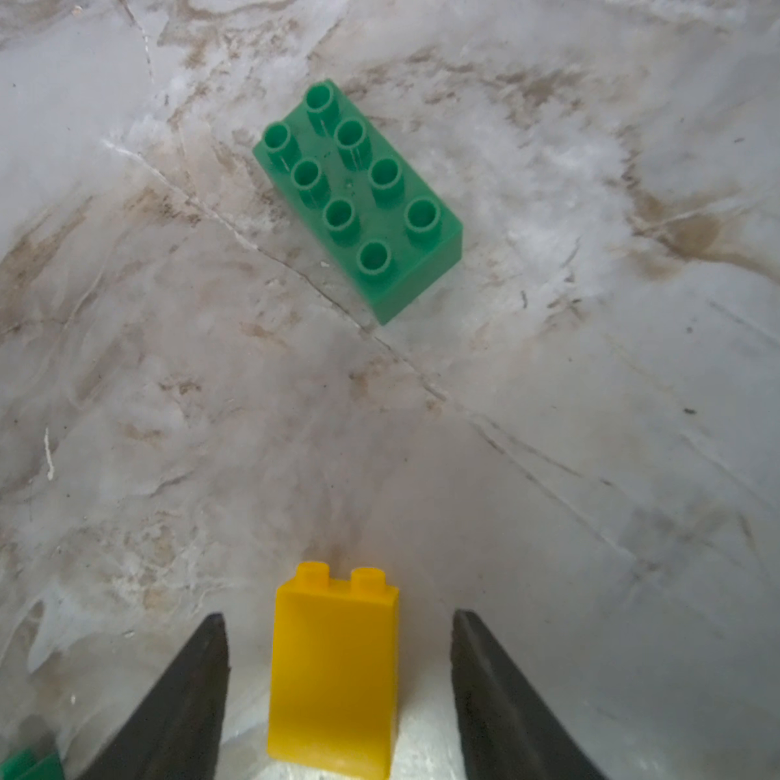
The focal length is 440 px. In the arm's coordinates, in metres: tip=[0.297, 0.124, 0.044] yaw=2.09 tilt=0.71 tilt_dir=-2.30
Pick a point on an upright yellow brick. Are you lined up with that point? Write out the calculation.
Upright yellow brick: pixel (335, 676)
Where the gripper would land, going straight down: (362, 615)
Gap right in the image ~ -0.007 m
Gap up in the image ~ -0.014 m
Image right, in the arm's axes = (cos(yaw), sin(yaw)) = (cos(2.09), sin(2.09)) = (-0.496, 0.868)
Image up, in the arm's axes = (-sin(yaw), cos(yaw)) = (-0.868, -0.496)
Move = gap right * image right + gap up * image up = -0.007 * (-0.496, 0.868) + (-0.014) * (-0.868, -0.496) = (0.016, 0.001) m
Target = tip + move = (0.297, 0.124) + (0.016, 0.001) = (0.313, 0.125) m
Distance to move = sqrt(0.016**2 + 0.001**2) = 0.016 m
Lined up (within 0.02 m)? 0.016 < 0.02, so yes
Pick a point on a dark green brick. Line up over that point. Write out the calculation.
Dark green brick: pixel (363, 199)
Where the gripper would land, going straight down: (362, 615)
Gap right in the image ~ 0.002 m
Gap up in the image ~ 0.105 m
Image right, in the arm's axes = (cos(yaw), sin(yaw)) = (cos(2.09), sin(2.09)) = (-0.496, 0.868)
Image up, in the arm's axes = (-sin(yaw), cos(yaw)) = (-0.868, -0.496)
Move = gap right * image right + gap up * image up = 0.002 * (-0.496, 0.868) + 0.105 * (-0.868, -0.496) = (-0.092, -0.050) m
Target = tip + move = (0.297, 0.124) + (-0.092, -0.050) = (0.205, 0.074) m
Distance to move = sqrt((-0.092)**2 + (-0.050)**2) = 0.105 m
Lined up before the move (within 0.02 m)? 0.105 >= 0.02, so no
